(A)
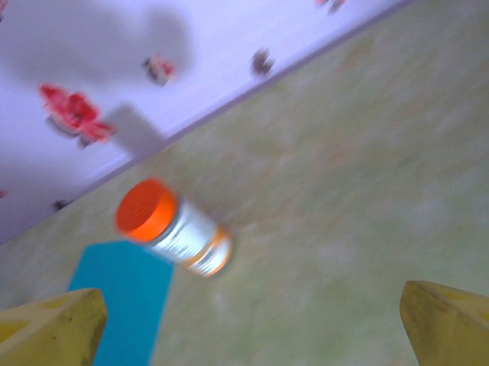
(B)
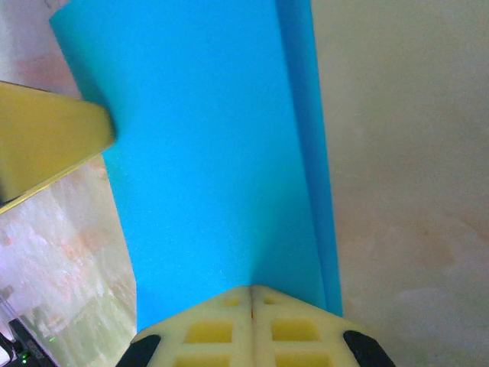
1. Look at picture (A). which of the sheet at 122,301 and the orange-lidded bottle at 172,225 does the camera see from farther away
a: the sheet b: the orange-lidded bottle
a
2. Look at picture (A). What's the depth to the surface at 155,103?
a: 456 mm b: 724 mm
a
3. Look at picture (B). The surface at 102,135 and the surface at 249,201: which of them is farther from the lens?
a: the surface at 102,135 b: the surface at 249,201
a
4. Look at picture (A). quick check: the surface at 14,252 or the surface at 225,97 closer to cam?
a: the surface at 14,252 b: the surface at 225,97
b
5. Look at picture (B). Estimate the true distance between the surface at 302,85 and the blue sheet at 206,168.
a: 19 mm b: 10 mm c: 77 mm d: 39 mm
d
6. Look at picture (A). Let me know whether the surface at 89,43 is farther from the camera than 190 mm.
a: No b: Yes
b
